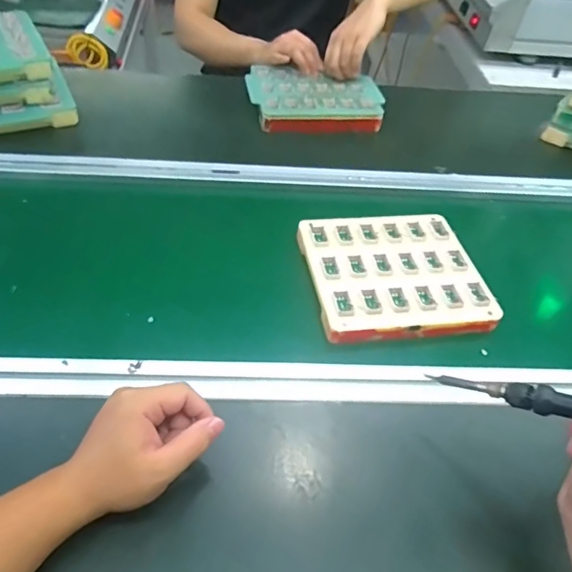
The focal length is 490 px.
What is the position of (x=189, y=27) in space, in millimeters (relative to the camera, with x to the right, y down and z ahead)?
(-203, -535, 995)

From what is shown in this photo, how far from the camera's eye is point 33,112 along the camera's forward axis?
71.0 centimetres

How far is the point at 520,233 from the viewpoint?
1.599m

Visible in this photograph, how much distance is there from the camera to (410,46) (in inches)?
51.85

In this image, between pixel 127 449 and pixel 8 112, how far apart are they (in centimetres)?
59.7

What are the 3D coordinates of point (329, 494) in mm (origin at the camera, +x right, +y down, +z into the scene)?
(40, 200, 475)

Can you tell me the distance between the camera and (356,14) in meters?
0.832

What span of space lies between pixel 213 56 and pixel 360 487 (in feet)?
2.838

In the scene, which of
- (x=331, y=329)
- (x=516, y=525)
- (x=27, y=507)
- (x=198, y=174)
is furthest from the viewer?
(x=198, y=174)

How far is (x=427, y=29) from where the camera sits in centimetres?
123.6

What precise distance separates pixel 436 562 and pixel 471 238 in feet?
4.469

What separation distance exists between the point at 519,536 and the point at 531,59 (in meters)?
0.944

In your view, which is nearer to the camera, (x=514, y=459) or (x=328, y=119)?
(x=514, y=459)

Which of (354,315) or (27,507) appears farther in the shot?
(354,315)

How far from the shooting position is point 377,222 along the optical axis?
2.123 ft

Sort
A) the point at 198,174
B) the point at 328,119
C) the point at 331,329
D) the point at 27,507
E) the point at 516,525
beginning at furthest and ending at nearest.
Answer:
1. the point at 328,119
2. the point at 198,174
3. the point at 331,329
4. the point at 516,525
5. the point at 27,507

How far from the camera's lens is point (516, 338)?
1.746m

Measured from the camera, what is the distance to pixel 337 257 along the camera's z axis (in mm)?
591

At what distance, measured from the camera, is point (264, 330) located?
3.092 ft

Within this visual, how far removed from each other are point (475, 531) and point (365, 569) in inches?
4.11

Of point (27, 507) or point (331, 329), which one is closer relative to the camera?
point (27, 507)

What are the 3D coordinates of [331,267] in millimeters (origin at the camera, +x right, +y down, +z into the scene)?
(51, -23, 582)

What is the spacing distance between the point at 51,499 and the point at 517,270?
5.363ft
